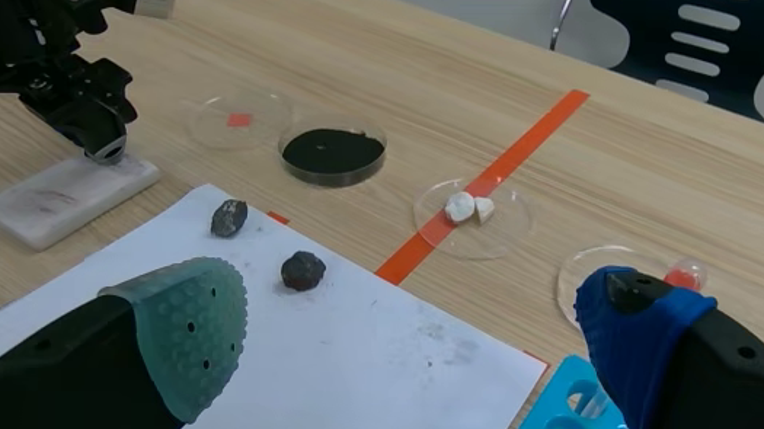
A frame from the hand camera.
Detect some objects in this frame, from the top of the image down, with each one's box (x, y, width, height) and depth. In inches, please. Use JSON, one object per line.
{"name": "clear petri dish", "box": [189, 89, 104, 61], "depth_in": 19.8}
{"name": "petri dish with black powder", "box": [279, 115, 108, 73], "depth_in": 18.7}
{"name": "clear petri dish", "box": [413, 179, 120, 80], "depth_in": 17.1}
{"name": "white stone", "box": [444, 192, 32, 32], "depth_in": 16.7}
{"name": "white stone", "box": [474, 198, 21, 27], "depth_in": 16.9}
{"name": "dark gray rock", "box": [211, 199, 38, 38], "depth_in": 15.5}
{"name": "clear petri dish", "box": [556, 244, 113, 85], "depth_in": 16.1}
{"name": "dark gray rock", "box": [281, 252, 45, 39], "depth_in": 14.4}

